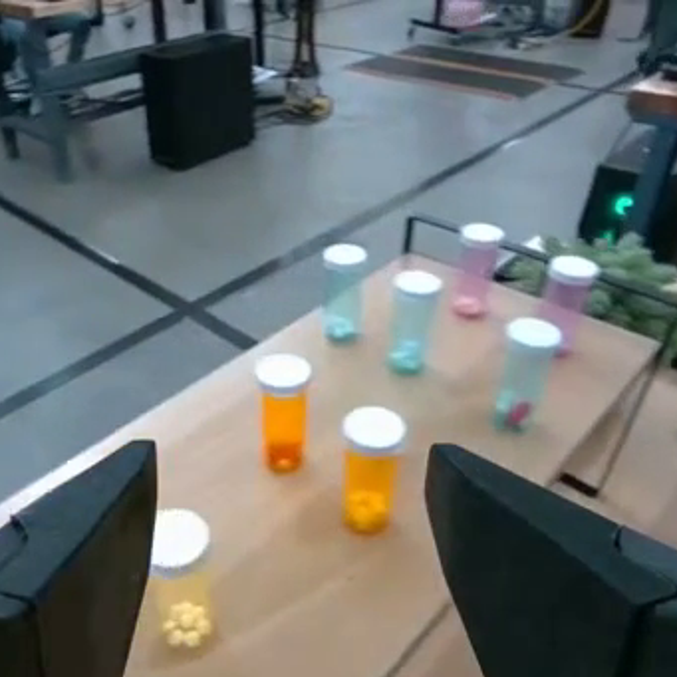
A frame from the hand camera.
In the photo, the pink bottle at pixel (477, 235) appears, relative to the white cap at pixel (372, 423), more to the right.
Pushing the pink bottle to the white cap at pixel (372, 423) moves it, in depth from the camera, closer
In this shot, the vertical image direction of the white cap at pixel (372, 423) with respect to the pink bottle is down.
